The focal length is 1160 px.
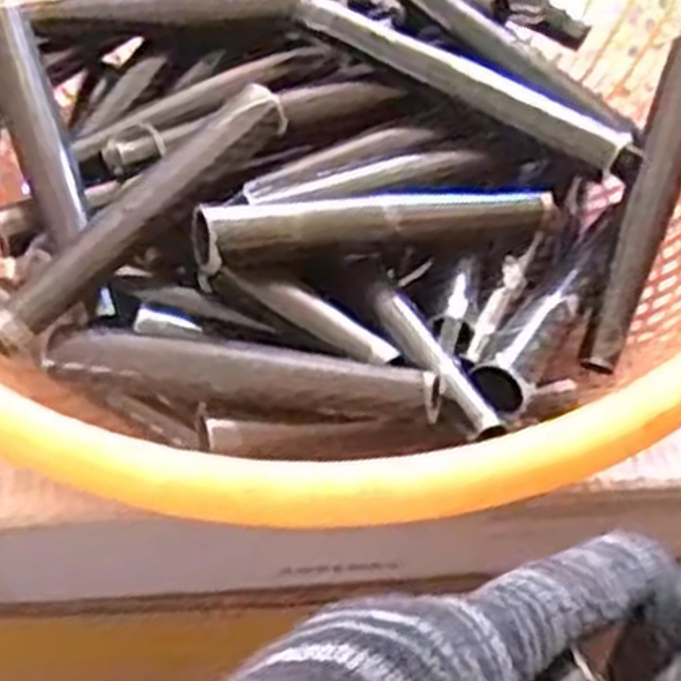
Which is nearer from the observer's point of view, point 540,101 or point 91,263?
point 91,263

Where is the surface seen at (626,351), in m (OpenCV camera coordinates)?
(0.122, 0.005, 0.498)

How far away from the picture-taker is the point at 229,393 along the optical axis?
422mm

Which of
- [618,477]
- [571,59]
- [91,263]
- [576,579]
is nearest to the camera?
[576,579]

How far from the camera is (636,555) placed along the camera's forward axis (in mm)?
284

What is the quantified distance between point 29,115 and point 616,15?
0.933ft

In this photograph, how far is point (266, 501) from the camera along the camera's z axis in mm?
339

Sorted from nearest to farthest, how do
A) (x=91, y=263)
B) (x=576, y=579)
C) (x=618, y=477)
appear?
(x=576, y=579)
(x=91, y=263)
(x=618, y=477)

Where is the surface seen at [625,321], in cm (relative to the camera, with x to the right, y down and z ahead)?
(11.7, -0.7, 47.9)

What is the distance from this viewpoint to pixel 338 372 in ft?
1.34

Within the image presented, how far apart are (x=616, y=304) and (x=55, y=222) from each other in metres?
0.23

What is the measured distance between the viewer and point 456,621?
24.3cm

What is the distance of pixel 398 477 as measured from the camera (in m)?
0.34

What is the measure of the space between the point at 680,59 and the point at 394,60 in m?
0.12

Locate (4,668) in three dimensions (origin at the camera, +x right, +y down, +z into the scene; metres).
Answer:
(-0.176, 0.172, 0.599)

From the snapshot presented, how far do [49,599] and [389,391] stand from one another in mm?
210

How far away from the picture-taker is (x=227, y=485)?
341 mm

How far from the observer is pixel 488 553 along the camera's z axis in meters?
0.51

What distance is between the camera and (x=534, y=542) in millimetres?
501

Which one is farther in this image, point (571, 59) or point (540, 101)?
point (571, 59)

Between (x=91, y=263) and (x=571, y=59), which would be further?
(x=571, y=59)

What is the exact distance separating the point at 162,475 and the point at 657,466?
236 mm

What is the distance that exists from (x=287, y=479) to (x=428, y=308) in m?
0.14
